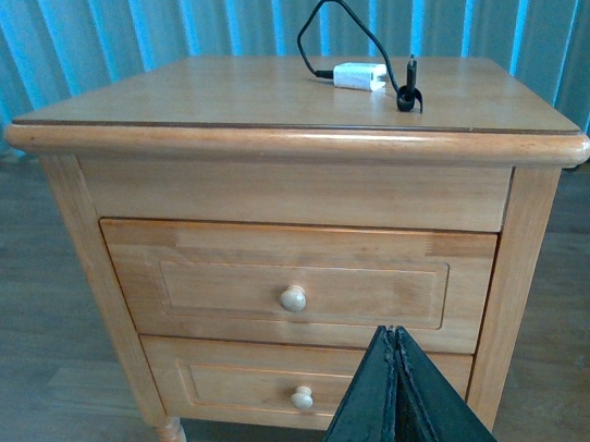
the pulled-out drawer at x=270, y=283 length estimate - 36.4cm
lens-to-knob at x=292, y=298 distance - 41.2cm
